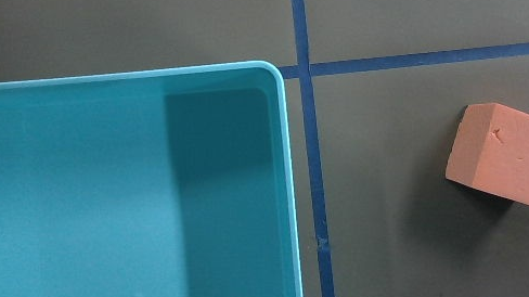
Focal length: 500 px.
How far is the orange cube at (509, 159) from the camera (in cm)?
34.5
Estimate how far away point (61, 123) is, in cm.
37.6
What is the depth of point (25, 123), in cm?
37.5
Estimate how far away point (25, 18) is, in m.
0.379
